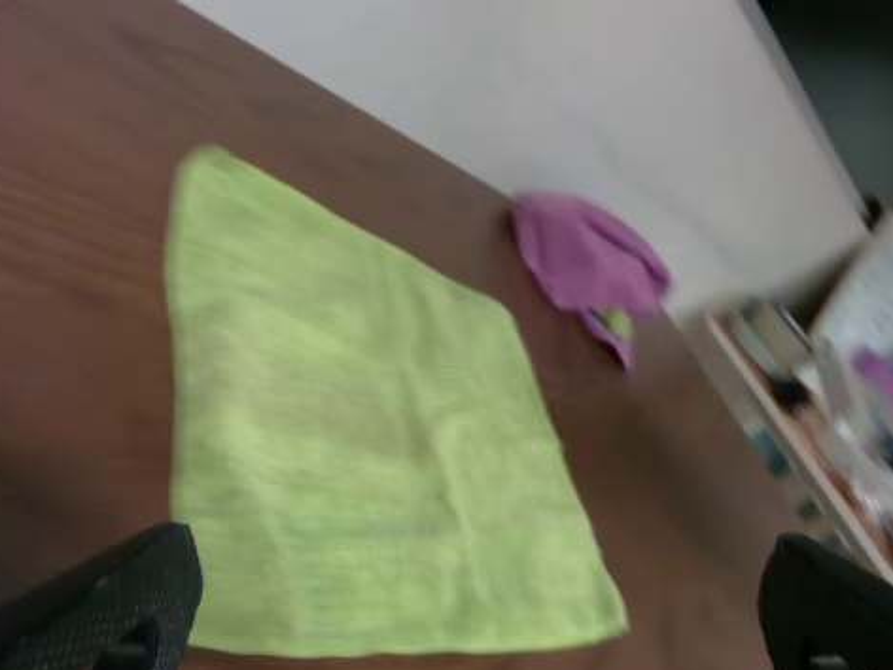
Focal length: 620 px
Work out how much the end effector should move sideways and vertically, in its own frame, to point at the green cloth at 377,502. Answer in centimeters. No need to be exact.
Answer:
The gripper should go 5 centimeters left and 14 centimeters down.
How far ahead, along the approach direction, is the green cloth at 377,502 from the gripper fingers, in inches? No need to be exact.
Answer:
Roughly 7 inches.
